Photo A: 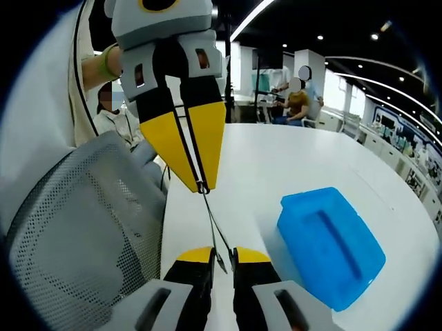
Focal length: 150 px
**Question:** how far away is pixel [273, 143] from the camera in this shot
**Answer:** 47.7 cm

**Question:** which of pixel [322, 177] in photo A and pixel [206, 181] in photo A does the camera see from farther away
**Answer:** Pixel [322, 177] in photo A

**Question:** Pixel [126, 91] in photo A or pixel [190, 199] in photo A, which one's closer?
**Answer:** Pixel [126, 91] in photo A

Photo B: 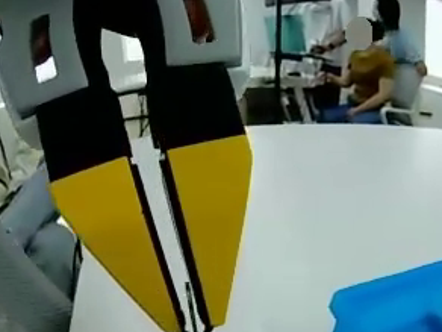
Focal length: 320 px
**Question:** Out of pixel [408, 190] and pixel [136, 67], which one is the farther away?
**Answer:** Pixel [136, 67]

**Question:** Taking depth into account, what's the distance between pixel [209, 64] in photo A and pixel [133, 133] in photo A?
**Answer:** 110.1 cm

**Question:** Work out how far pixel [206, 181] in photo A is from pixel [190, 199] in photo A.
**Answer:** 18.7 cm

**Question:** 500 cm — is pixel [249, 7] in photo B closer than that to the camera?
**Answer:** Yes

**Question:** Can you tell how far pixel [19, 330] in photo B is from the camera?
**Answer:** 16.9 cm

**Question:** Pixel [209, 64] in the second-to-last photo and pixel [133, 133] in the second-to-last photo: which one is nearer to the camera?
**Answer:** Pixel [209, 64] in the second-to-last photo

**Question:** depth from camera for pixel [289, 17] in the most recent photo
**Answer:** 171.3 cm

